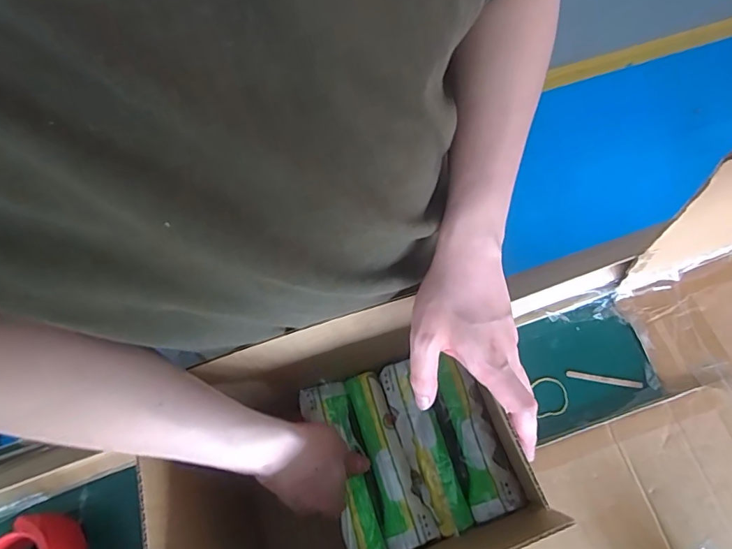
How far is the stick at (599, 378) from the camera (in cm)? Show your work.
Edge pixels: (565, 373), (643, 386)
True span ≈ 8.9 cm
Apparent span = sqrt((643 - 565)^2 + (386 - 373)^2) = 79 px
Focal length ≈ 470 px
Distance from the camera = focal length * true span / apparent span = 470 * 8.9 / 79 = 52.9 cm
